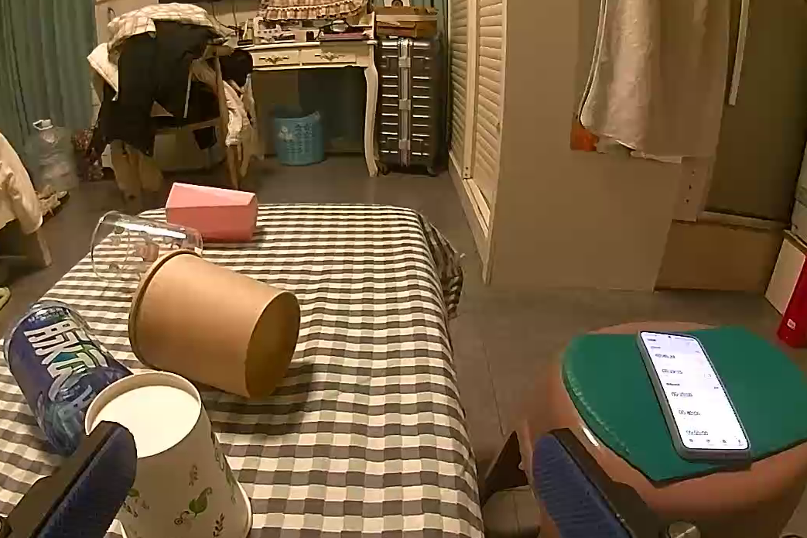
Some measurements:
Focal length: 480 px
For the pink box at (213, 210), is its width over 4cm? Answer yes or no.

yes

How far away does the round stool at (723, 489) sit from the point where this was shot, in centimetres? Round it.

about 25cm

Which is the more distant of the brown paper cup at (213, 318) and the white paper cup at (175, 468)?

the brown paper cup

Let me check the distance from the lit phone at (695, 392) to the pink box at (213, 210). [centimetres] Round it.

about 51cm

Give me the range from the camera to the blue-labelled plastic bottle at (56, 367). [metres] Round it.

about 0.23m

